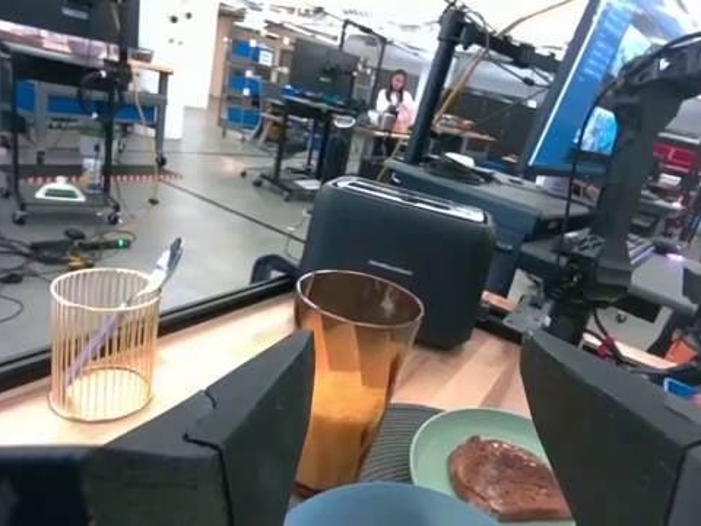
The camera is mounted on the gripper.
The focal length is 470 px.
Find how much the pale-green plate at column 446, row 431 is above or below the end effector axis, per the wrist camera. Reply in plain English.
9.1 in down.
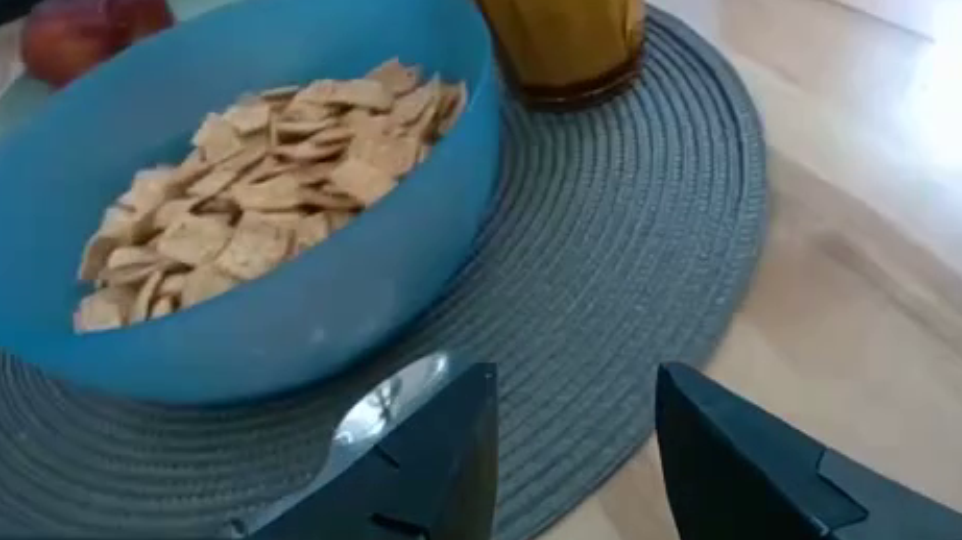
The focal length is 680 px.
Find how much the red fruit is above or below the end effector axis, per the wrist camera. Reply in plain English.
2.6 in up.
